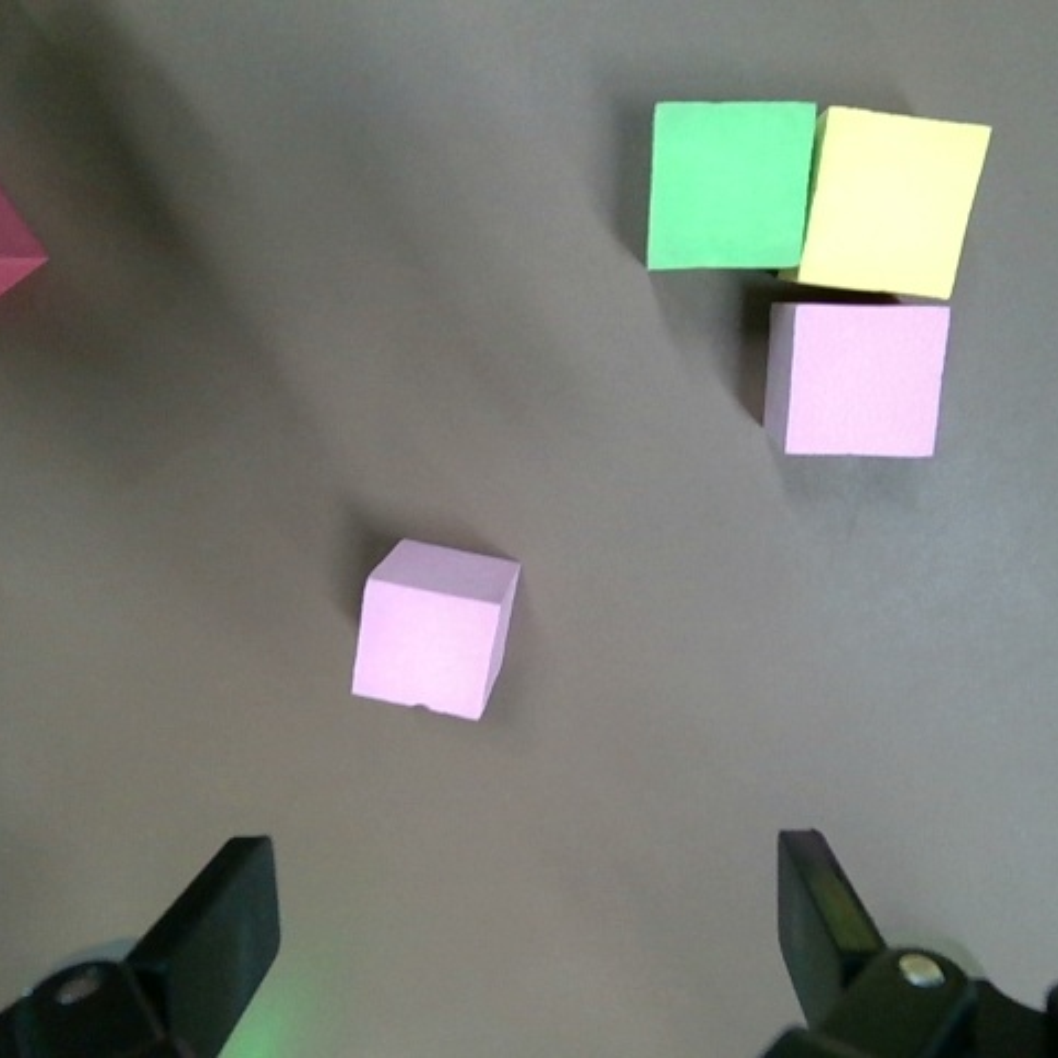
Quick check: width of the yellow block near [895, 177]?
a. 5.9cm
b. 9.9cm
a
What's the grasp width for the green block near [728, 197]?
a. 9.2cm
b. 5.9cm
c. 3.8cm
b
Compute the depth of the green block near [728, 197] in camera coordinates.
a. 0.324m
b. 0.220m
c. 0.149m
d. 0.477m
a
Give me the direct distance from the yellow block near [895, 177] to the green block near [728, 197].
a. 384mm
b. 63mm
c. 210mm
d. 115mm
b
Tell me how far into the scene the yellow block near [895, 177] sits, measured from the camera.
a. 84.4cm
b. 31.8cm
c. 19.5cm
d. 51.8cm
b
